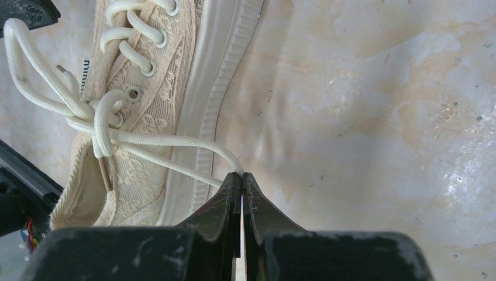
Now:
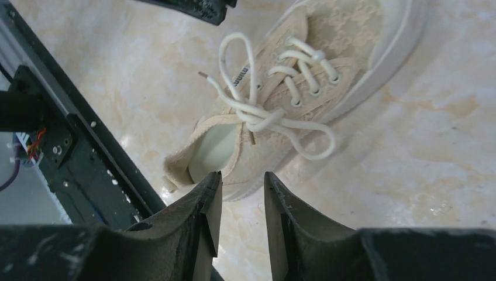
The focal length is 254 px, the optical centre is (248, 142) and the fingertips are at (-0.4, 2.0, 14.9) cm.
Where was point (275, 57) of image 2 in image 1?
[105, 24]
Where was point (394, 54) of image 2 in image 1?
out of view
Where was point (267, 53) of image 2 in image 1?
[100, 25]
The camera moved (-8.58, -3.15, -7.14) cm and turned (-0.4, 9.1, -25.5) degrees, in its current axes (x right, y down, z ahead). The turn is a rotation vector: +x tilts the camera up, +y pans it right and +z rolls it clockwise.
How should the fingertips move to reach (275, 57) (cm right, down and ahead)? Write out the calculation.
Match in image 1: (105, 24)
Lens distortion: small
Without the rotation = (105, 24) rotated by (0.4, -9.1, 25.5) degrees = (122, -53)
Parallax in x = 122 - 275 = -153 px
Pixels from centre = 122 - 248 = -126 px
Depth = (focal length * move right - pixels from centre * move ahead) / parallax = (254 * (-8.58) - (-126) * (-7.14)) / (-153) = (-2179.32 - 899.64) / (-153) = -3078.96 / (-153) = 20.1 cm
Right of the camera = (x - centre x) * depth / focal length = (275 - 248) * 20.1 / 254 = 2.1 cm
Down from the camera = (y - centre y) * depth / focal length = (57 - 142) * 20.1 / 254 = -6.7 cm
From the fingertips = (right, down, depth) - fingertips = (2.1, -6.7, 20.1) - (-0.4, 2.0, 14.9) = (2.5, -8.7, 5.2) cm
Would closing now pinch that exact spot? no
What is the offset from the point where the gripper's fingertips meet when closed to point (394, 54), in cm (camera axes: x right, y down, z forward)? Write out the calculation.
Match in image 1: out of view, so can't triangulate
Depth by eye ≈ 17.9 cm
Right of the camera ≈ 10.5 cm
Down from the camera ≈ -6.2 cm
From the fingertips = (right, down, depth) - fingertips = (10.5, -6.2, 17.9) - (-0.4, 2.0, 14.9) = (10.9, -8.2, 3.0) cm
Would closing now pinch that exact spot? no
